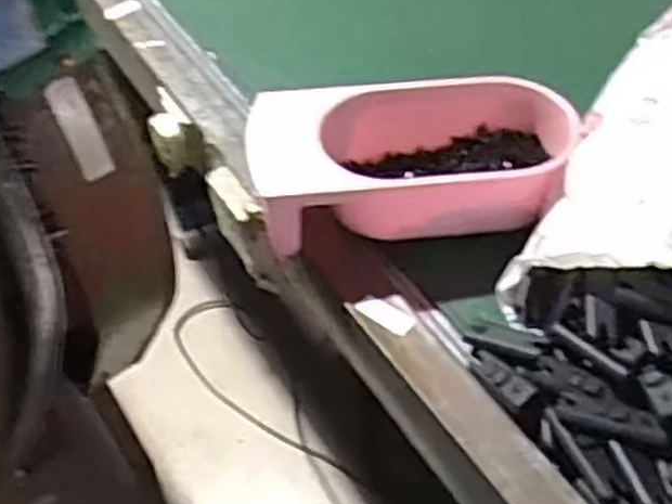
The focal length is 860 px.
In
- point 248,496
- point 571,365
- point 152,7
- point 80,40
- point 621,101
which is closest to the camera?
point 80,40

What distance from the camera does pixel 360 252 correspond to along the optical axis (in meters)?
0.822

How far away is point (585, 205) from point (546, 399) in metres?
0.178

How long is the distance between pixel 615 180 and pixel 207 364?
48.25 inches

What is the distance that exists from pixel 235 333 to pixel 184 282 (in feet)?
0.504

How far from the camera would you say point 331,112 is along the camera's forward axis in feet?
2.680

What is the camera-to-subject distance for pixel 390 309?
0.759m

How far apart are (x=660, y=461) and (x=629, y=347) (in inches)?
3.46

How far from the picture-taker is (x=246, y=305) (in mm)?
1787

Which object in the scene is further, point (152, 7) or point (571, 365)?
point (152, 7)

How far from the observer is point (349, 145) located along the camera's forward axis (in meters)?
0.882

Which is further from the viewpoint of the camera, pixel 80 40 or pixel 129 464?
pixel 129 464

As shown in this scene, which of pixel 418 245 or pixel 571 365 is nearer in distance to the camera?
pixel 571 365

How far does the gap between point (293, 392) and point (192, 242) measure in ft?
1.232

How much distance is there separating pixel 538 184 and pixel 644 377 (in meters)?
0.217

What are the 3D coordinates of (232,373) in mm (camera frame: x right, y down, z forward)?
(-212, 249, 1781)

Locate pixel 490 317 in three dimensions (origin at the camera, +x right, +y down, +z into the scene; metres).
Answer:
(0.137, 0.058, 0.761)

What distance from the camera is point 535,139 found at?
85.6 centimetres

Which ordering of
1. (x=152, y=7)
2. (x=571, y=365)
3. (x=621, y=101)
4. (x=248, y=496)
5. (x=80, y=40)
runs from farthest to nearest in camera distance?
(x=248, y=496), (x=152, y=7), (x=621, y=101), (x=571, y=365), (x=80, y=40)

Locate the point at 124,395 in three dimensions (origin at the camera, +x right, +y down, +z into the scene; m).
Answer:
(-0.396, 0.268, 1.630)

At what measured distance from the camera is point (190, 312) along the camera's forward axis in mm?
1827

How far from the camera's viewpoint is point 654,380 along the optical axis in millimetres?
633

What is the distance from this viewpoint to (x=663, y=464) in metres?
0.607
